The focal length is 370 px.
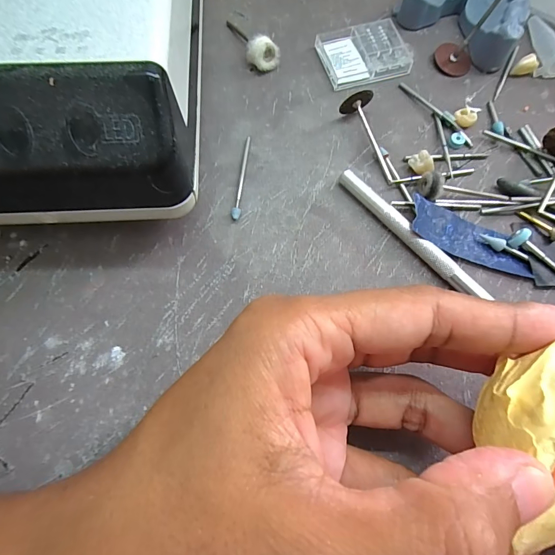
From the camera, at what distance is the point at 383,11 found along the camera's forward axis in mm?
215

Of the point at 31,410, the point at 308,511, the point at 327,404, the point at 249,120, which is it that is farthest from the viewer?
the point at 249,120

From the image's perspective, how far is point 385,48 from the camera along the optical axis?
0.198m

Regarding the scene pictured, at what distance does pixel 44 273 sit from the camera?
0.159 meters

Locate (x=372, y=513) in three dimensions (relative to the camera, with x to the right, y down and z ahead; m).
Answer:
(0.018, 0.046, 0.071)

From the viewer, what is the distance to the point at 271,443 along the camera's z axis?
0.273ft

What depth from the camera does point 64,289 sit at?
0.157 metres

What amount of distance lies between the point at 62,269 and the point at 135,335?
4.5 centimetres

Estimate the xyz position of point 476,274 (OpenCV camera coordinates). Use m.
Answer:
(0.089, -0.001, 0.166)

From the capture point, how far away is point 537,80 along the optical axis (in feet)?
0.663

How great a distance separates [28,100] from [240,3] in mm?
159

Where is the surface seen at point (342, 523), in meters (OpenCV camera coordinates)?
(0.012, 0.047, 0.071)

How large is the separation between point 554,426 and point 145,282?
5.74 inches

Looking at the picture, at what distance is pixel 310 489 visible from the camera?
0.076 m

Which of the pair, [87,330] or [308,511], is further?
[87,330]

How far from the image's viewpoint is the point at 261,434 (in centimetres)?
8.3

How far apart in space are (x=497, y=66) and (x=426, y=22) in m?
0.047

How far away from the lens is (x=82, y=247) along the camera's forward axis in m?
0.164

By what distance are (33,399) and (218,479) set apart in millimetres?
106

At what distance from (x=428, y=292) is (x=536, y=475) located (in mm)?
47

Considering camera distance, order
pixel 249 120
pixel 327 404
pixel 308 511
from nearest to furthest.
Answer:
pixel 308 511
pixel 327 404
pixel 249 120

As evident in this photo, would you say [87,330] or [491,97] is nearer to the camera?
[87,330]

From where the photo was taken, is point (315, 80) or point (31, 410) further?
point (315, 80)
